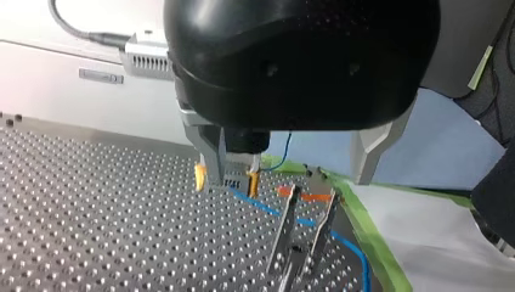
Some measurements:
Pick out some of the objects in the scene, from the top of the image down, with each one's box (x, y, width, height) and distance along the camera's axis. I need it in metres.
1. green tape: [468, 46, 25, 44]; 1.073 m
2. green tape: [261, 155, 45, 19]; 0.675 m
3. green tape: [324, 170, 150, 39]; 0.766 m
4. green tape: [326, 172, 87, 120]; 0.440 m
5. metal clamp: [267, 185, 35, 90]; 0.225 m
6. metal clamp: [302, 189, 39, 90]; 0.226 m

